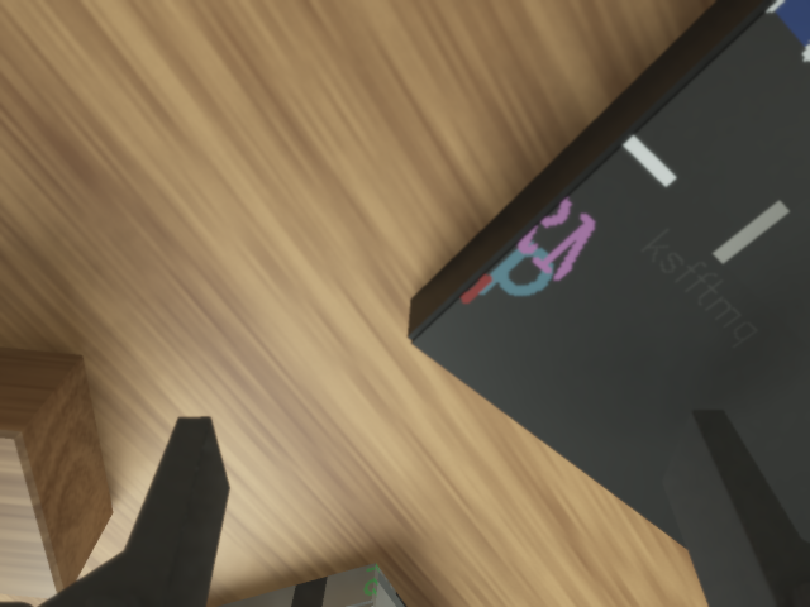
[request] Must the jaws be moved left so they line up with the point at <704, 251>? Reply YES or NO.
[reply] NO.
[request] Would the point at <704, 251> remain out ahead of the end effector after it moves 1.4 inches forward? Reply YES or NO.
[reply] NO.
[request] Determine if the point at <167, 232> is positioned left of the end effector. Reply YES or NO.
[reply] YES.
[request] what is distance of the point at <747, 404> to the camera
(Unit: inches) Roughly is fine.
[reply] 5 inches.
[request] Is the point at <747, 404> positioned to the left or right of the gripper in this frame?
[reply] Right.
